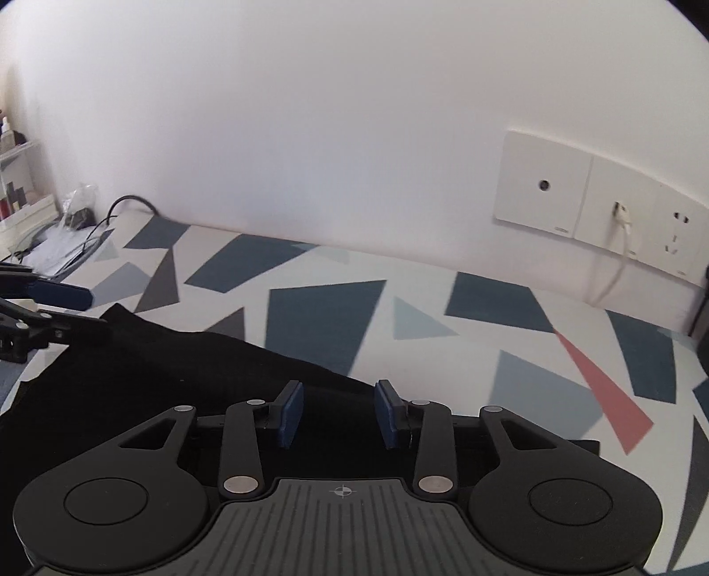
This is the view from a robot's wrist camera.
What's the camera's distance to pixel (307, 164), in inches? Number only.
13.4
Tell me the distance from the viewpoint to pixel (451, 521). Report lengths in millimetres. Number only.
46
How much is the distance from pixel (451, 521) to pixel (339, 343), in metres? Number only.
0.217
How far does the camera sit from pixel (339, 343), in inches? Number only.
10.3
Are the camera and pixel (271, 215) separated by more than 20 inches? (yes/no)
no
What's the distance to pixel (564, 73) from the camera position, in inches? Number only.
7.3
